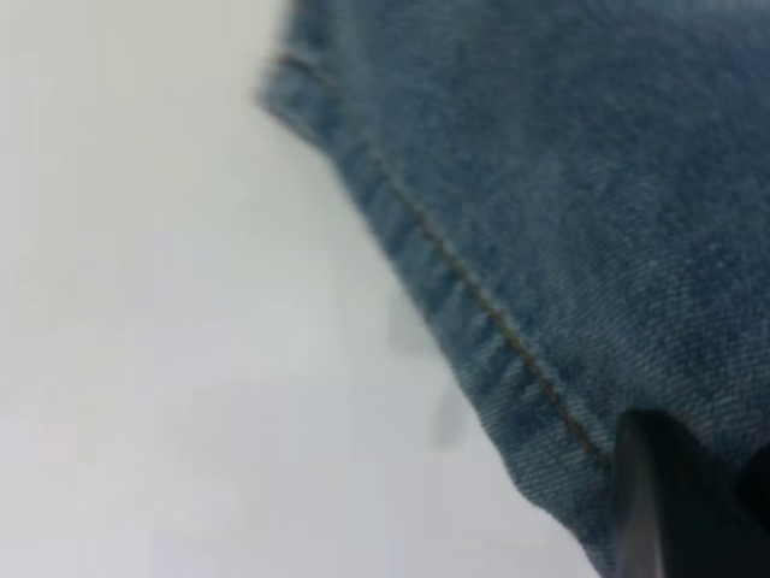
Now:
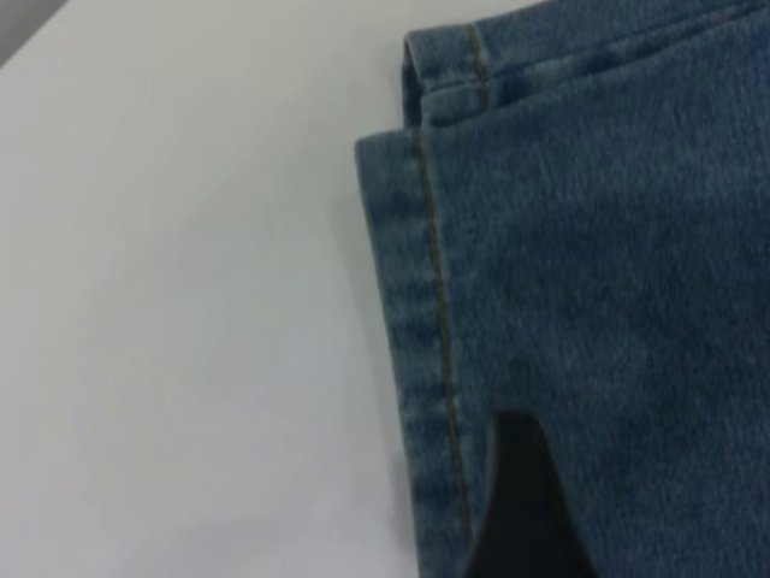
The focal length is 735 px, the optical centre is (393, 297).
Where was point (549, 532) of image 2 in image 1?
on the gripper
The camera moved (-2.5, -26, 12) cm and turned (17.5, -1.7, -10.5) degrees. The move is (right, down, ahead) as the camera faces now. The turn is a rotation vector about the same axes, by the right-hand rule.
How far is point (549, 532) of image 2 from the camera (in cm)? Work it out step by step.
Match in image 1: it moves with the camera, so can't triangulate
Depth ≈ 8.9 cm
